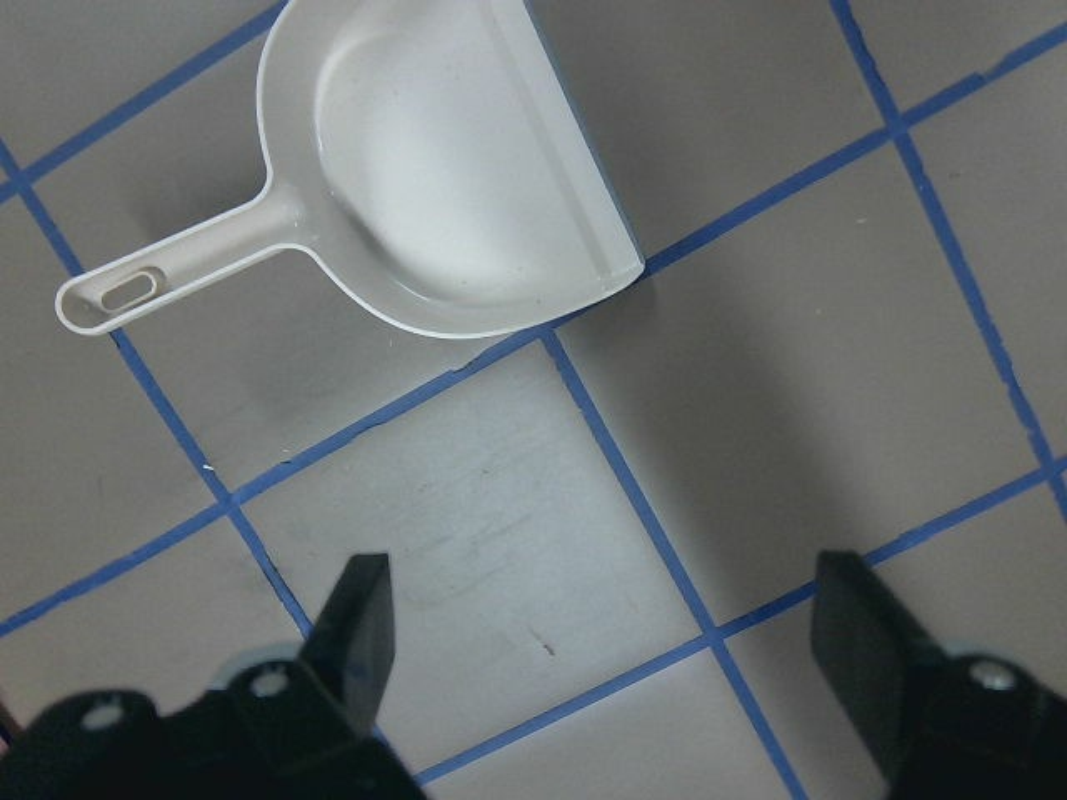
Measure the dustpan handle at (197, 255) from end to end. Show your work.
Real size ~ 15.6 cm
Opposite edges: (61, 318), (300, 208)
Size in pixels = sqrt((300 - 61)**2 + (318 - 208)**2) = 263 px
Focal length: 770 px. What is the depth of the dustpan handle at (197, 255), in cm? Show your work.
Depth = focal length * real size / size in pixels = 770 * 15.6 / 263 = 45.7 cm
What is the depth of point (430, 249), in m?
0.48
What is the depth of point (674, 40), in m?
0.48
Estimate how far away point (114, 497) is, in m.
0.51
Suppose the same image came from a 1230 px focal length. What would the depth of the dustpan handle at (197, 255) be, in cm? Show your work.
Depth = focal length * real size / size in pixels = 1230 * 15.6 / 263 = 73.0 cm
